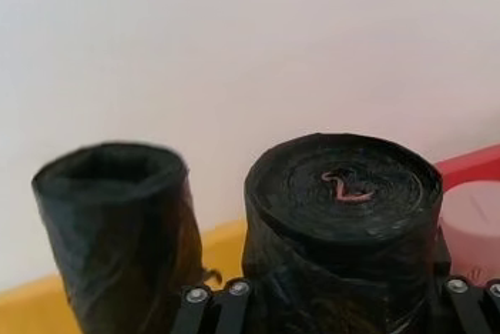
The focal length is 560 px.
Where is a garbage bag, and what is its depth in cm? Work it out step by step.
Location: (116, 204)
Opposite edges: (67, 298), (200, 256)
Apparent span = sqrt((200 - 67)^2 + (298 - 256)^2) = 139 px
Physical span ≈ 4.4 cm
Distance = focal length * physical span / apparent span = 560 * 4.4 / 139 = 17.7 cm
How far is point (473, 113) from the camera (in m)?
0.46
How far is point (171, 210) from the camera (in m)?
0.18
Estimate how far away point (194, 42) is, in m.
0.34
